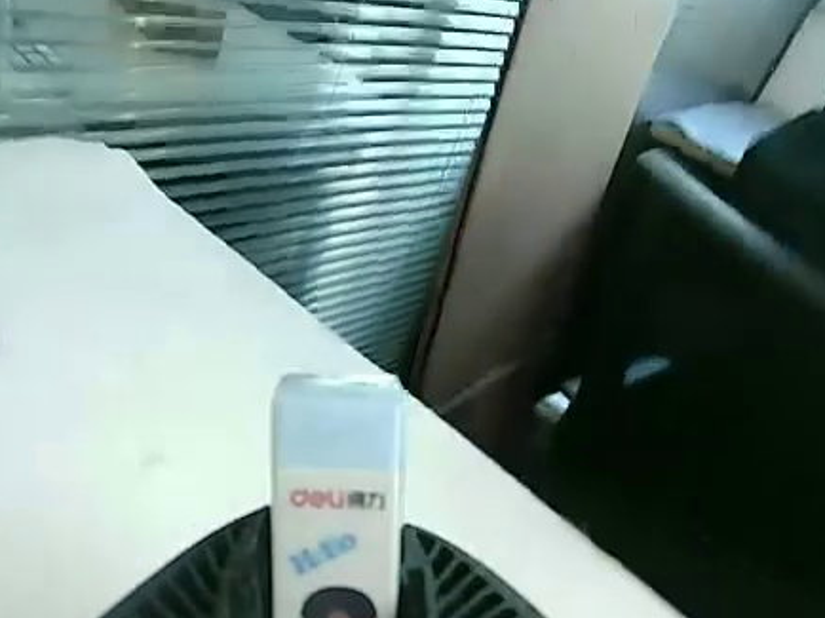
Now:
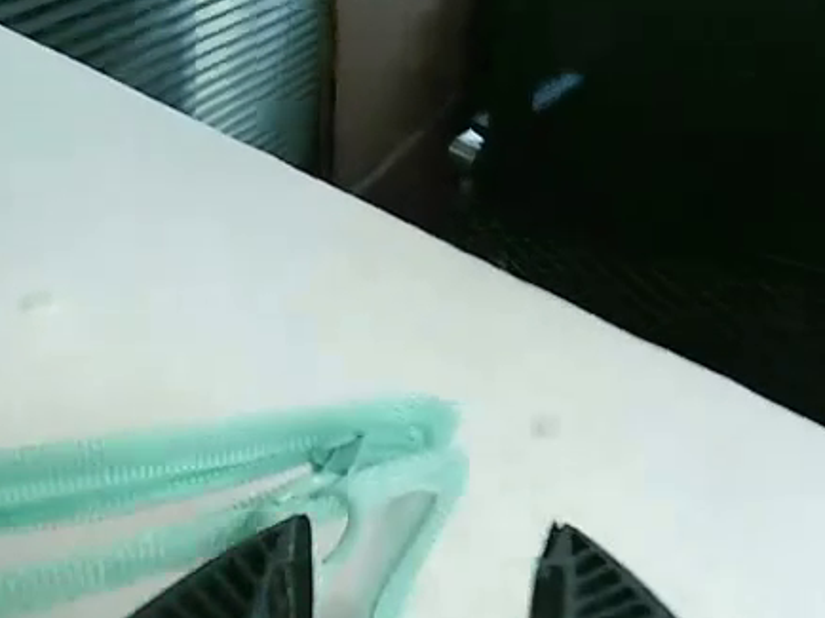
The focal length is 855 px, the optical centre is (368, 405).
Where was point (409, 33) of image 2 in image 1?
[514, 278]
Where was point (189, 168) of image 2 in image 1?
[311, 366]
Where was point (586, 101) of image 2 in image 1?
[676, 387]
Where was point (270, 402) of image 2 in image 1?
hidden
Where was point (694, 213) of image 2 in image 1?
[762, 512]
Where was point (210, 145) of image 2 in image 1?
[334, 350]
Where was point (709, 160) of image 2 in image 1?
[785, 467]
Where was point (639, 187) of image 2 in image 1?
[713, 474]
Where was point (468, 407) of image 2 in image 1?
out of view
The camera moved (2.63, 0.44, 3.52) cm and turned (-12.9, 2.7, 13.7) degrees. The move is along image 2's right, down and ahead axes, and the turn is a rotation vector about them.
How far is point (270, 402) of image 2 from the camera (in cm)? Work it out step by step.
In image 1: hidden, so can't triangulate
Depth by eye ≈ 44.1 cm
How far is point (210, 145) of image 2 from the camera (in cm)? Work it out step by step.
In image 1: (334, 350)
Lens distortion: small
Corrected for the turn = (334, 350) rotated by (12.9, -2.7, -13.7) degrees = (255, 167)
Shift in x = 255 - 210 = 45 px
Pixels from centre = 255 - 368 = -113 px
Depth = (focal length × move right - pixels from centre × move ahead) / shift = (855 × 2.63 - (-113) × 3.52) / 45 = (2248.65 - (-397.76)) / 45 = 2646.41 / 45 = 58.8 cm
